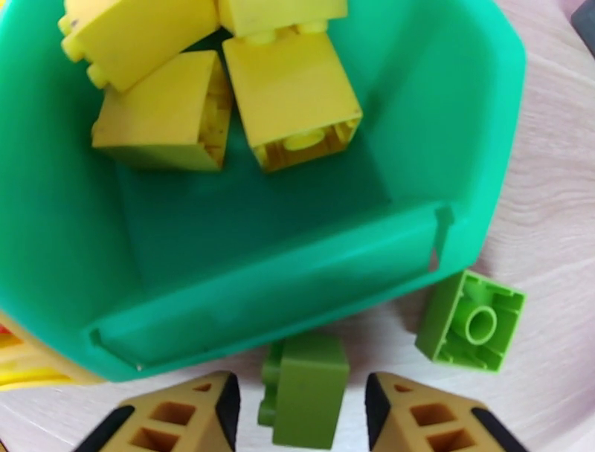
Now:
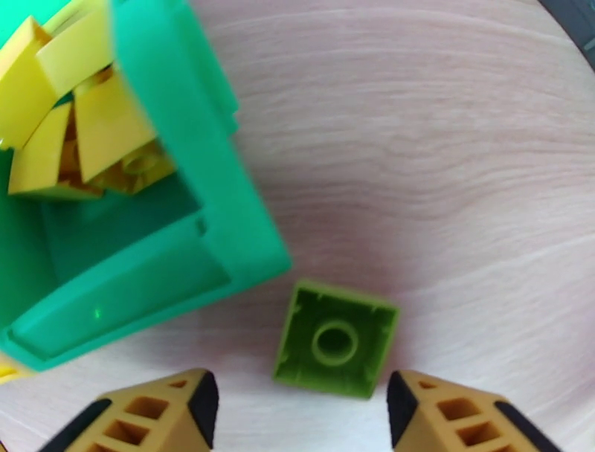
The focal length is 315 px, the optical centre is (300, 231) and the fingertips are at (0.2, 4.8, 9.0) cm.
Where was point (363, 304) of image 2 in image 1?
[505, 289]
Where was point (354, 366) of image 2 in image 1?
[488, 345]
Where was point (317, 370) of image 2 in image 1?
[460, 350]
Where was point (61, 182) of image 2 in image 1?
[199, 143]
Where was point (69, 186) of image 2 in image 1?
[203, 149]
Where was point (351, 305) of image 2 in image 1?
[495, 290]
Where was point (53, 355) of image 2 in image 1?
[155, 363]
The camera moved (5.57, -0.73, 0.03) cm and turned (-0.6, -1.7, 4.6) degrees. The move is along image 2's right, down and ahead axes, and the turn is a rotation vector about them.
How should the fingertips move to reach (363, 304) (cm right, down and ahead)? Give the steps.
Same point in image 1: (505, 289)
Lens distortion: too large to triangulate
Depth by eye ≈ 9.1 cm
Right of the camera = (x − centre x) × depth / focal length = (363 − 300) × 9.1 / 315 = 1.8 cm
Down from the camera = (y − centre y) × depth / focal length = (304 − 231) × 9.1 / 315 = 2.1 cm
Offset = (right, down, depth) − fingertips = (1.8, 2.1, 9.1) − (0.2, 4.8, 9.0) = (1.6, -2.7, 0.1) cm
If I closed now, would that point be between the fingertips? no
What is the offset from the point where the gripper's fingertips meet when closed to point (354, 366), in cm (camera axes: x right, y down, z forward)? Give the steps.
Same point in image 1: (488, 345)
Lens distortion: too large to triangulate
Depth by eye ≈ 9.3 cm
Right of the camera ≈ 1.7 cm
Down from the camera ≈ 4.3 cm
Offset = (right, down, depth) − fingertips = (1.7, 4.3, 9.3) − (0.2, 4.8, 9.0) = (1.5, -0.5, 0.3) cm
If I closed now, would that point be between the fingertips? yes
